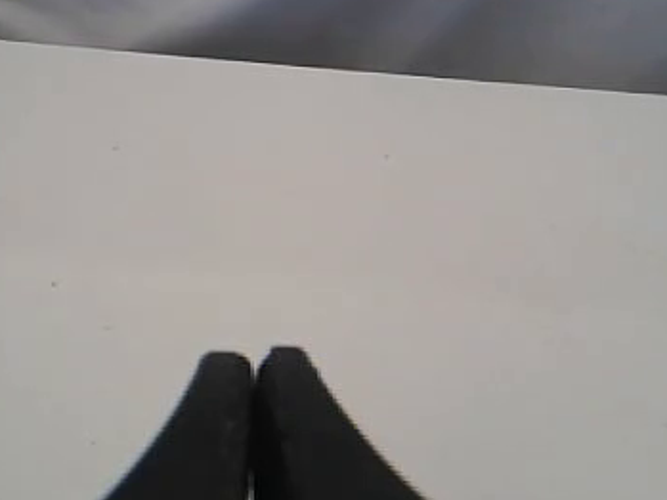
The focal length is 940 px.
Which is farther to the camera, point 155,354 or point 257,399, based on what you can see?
point 155,354

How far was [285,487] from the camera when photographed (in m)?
0.086

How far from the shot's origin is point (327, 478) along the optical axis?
8.5 centimetres

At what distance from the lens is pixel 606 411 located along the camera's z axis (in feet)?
1.357

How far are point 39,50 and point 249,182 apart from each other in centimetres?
22.5

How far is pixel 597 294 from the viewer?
484 mm

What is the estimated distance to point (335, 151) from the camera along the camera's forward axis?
1.891 ft

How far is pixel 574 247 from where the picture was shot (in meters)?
0.519

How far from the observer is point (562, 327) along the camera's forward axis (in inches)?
18.05

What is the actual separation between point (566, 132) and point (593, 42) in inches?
13.25

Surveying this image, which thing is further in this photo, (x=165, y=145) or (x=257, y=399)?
(x=165, y=145)

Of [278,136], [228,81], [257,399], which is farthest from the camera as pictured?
[228,81]

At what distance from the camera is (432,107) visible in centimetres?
64.4

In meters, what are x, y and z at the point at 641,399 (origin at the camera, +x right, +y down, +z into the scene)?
(0.131, 0.064, 0.424)

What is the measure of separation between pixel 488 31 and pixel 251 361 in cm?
62.7

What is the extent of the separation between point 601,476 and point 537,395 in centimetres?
4.4

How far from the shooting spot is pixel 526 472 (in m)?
0.379

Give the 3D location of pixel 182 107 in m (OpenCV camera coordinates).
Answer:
(-0.098, -0.093, 0.602)

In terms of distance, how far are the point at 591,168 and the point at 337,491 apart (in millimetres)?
542

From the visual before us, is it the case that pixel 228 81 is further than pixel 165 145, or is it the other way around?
pixel 228 81

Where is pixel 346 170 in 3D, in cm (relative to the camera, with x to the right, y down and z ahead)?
(0.8, -4.7, 55.8)

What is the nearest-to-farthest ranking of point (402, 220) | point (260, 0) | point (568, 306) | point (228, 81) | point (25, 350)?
point (25, 350) → point (568, 306) → point (402, 220) → point (228, 81) → point (260, 0)

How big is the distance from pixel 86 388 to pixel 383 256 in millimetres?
173
